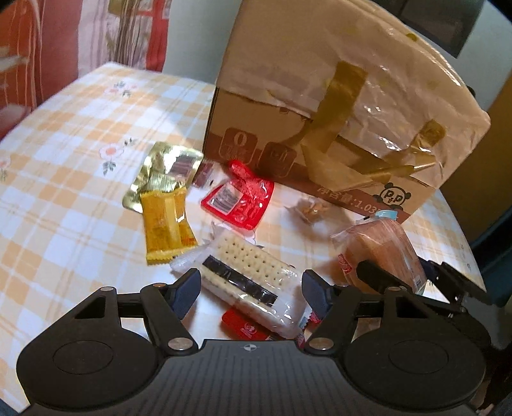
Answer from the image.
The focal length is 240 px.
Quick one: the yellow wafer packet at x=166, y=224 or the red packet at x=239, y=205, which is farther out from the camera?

The red packet is farther.

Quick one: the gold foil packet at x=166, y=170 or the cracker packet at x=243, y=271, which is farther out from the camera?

The gold foil packet is farther.

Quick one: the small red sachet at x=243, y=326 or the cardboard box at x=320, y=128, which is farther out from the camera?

The cardboard box is farther.

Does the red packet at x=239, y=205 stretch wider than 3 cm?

yes

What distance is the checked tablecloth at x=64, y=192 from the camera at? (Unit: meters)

About 0.186 m from the camera.

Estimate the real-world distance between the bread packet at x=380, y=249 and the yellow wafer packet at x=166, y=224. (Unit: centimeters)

Close to 18.4 cm.

